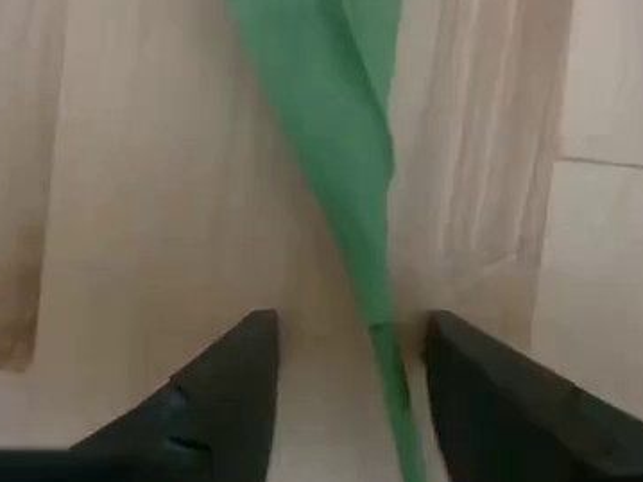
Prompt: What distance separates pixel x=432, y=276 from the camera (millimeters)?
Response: approximately 101 millimeters

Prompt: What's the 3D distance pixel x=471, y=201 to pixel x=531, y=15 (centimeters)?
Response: approximately 3.5 centimeters

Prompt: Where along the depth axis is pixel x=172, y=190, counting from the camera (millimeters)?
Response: approximately 96 millimeters

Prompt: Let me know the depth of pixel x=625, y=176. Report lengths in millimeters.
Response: approximately 106 millimeters

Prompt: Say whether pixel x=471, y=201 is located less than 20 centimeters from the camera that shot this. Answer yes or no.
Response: yes

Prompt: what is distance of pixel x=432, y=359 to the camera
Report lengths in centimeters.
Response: approximately 9.9 centimeters

